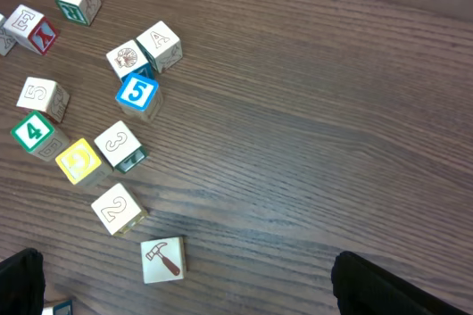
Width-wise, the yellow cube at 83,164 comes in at 31 millimetres.
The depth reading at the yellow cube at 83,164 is 239 millimetres.
